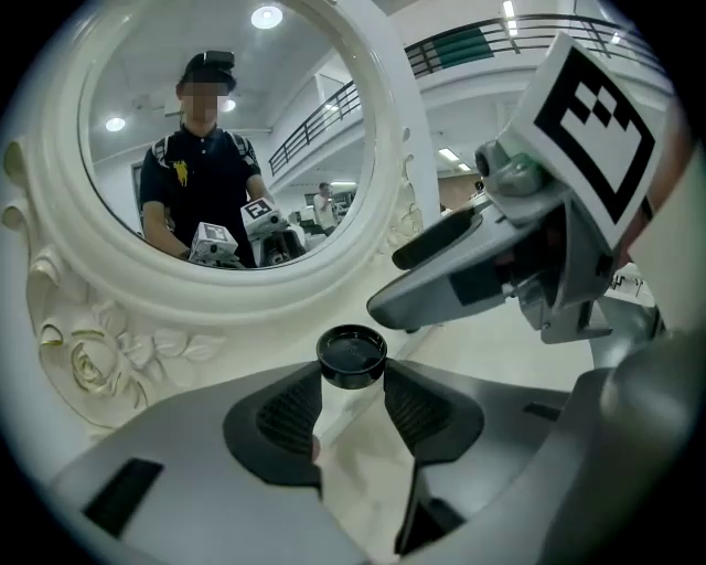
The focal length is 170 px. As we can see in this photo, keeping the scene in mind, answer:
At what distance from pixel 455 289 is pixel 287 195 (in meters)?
4.971

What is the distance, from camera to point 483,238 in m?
0.065

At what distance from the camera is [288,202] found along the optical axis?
13.377 feet

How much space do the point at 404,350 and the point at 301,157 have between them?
4673mm

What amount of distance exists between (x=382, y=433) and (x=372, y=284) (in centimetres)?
22.8

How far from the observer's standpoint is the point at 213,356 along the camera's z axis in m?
0.135

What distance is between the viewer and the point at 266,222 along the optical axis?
1.106ft

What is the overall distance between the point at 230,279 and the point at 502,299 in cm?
19.6

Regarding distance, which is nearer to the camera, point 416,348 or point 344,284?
point 344,284

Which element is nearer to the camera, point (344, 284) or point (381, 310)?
point (381, 310)

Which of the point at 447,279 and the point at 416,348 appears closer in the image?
the point at 447,279

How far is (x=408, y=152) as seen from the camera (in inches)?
12.17

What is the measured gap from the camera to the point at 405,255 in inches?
6.48

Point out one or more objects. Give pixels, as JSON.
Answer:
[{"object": "small black jar", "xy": [353, 355]}]

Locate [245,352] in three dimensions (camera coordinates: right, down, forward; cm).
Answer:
(-12.0, 8.0, 16.1)

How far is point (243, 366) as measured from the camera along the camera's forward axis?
0.525 feet

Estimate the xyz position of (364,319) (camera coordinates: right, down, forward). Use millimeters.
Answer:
(18, 55, 237)

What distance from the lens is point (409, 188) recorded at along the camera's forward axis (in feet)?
1.083
